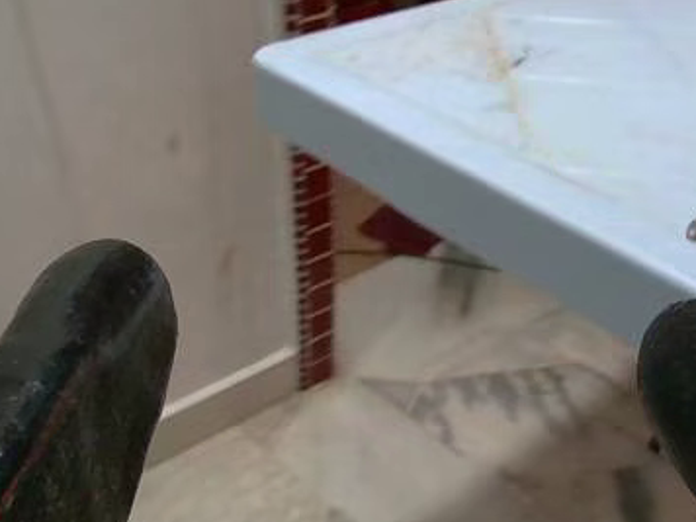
spatial distance point (184, 87) to point (411, 14) (inches) = 17
spatial distance point (255, 331) to point (599, 98) (inches) = 30
spatial distance point (544, 431) to point (448, 221) (inches) = 33
camera-to-point (599, 98) distance (inches) = 17
depth reading for point (184, 87) (inches) = 35
point (411, 14) or point (544, 431) nearer camera = point (411, 14)
closest between point (255, 331) and point (73, 114) = point (73, 114)
